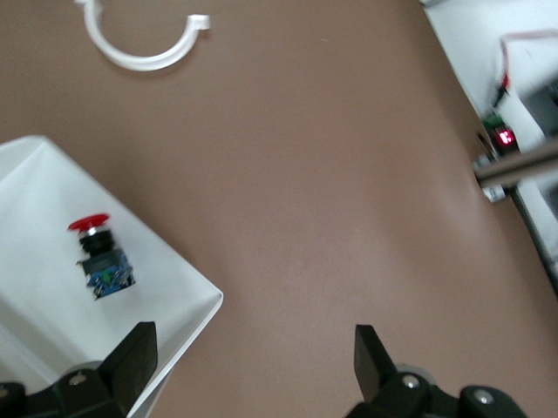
Can you measure point (267, 129) to the red button at (98, 258)? Use a full sentence.
distance from point (267, 129) to the red button at (98, 258) is roughly 31.4 cm

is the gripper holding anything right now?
no, it doesn't look like it's holding anything

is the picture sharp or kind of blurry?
a bit soft, but clear enough

how far away is the red button at (98, 258) from the camera in this shot
Use a full sentence.
The distance from the camera to the red button at (98, 258) comes out to 32.9 cm.

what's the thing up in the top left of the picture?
it's a white c-shaped piece, like an open ring or a curved handle.

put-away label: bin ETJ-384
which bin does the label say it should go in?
bin ETJ-384

Point (67, 169) is how far from the camera? Tell me briefly.
The depth of point (67, 169) is 36.7 cm.

please estimate depth for point (141, 277)
Use a full sentence.
From the viewpoint of this photo, point (141, 277) is 36.4 cm away.

